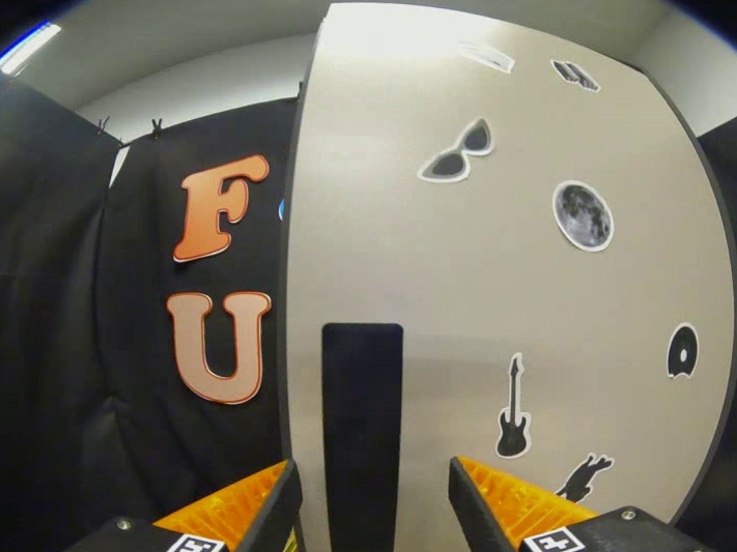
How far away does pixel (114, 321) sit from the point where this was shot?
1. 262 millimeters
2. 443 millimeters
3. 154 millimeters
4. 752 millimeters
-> 4. 752 millimeters
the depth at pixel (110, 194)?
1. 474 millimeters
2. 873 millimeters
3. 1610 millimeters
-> 2. 873 millimeters
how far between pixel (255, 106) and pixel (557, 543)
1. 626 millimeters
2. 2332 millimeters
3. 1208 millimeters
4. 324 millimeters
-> 3. 1208 millimeters
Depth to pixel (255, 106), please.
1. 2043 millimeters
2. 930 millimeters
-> 2. 930 millimeters
